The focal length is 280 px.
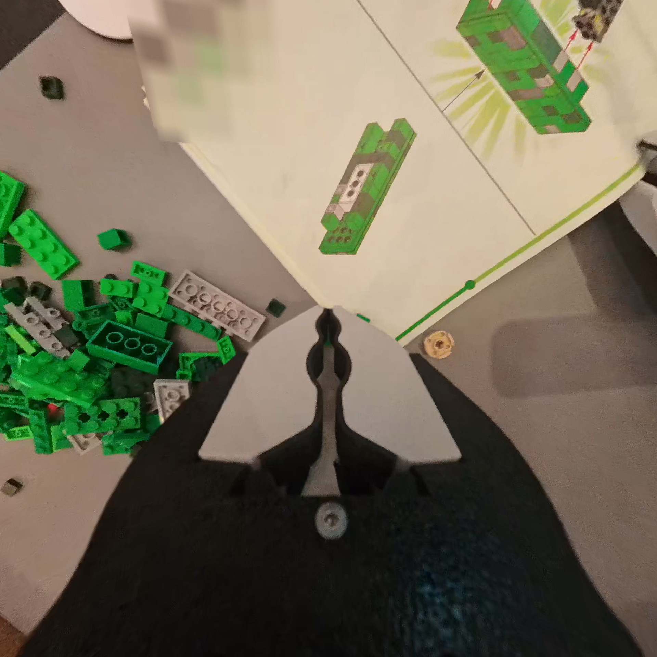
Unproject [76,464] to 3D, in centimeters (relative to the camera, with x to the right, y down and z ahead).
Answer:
(-15.3, 8.3, 16.8)

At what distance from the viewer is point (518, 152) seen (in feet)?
0.411

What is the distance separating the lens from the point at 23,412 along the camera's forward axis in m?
0.155

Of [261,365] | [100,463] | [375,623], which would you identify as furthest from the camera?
[100,463]

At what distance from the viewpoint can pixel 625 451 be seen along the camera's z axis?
17.3 centimetres

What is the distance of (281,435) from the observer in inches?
2.70

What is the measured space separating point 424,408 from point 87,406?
15.5cm

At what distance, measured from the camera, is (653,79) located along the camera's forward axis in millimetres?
115

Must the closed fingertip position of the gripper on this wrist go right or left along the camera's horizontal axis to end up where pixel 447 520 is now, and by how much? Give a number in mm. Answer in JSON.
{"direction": "right", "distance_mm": 21}

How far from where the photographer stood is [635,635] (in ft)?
0.665

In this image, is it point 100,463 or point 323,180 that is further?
point 100,463

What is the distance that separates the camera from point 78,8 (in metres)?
0.122

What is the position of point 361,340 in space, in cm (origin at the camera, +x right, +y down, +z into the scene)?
(1.2, 0.5, 10.3)

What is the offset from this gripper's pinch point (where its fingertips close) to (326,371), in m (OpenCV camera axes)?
(-0.001, 0.034, 0.017)

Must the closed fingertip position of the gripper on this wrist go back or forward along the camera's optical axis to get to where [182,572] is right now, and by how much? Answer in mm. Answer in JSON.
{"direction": "back", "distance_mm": 101}

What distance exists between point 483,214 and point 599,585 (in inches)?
10.58

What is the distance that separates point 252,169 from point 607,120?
15.8 centimetres

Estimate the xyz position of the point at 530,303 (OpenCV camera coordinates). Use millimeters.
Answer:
(114, -14, 155)

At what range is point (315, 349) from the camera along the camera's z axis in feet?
0.323

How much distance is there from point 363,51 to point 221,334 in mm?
152

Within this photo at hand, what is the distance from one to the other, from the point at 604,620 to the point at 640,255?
188 millimetres

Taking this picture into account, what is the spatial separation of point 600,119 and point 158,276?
0.706ft

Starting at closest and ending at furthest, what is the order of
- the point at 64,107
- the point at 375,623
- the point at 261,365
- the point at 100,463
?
1. the point at 375,623
2. the point at 261,365
3. the point at 64,107
4. the point at 100,463

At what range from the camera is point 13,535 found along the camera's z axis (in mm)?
176

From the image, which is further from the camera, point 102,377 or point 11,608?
point 11,608

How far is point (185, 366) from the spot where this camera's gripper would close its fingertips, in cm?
8.6
